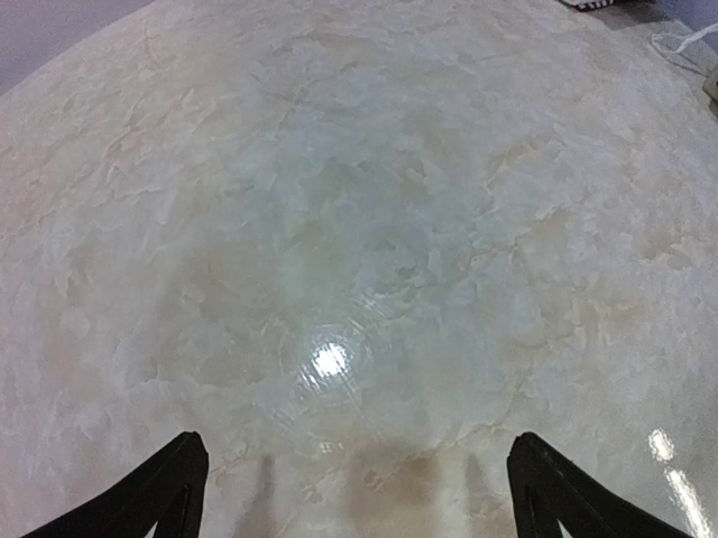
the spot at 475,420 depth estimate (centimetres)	16.4
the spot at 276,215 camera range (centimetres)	20.5
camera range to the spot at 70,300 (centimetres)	18.5
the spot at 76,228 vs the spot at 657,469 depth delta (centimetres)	5.8
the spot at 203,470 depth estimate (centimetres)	9.1
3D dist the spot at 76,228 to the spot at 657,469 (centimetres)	38.3
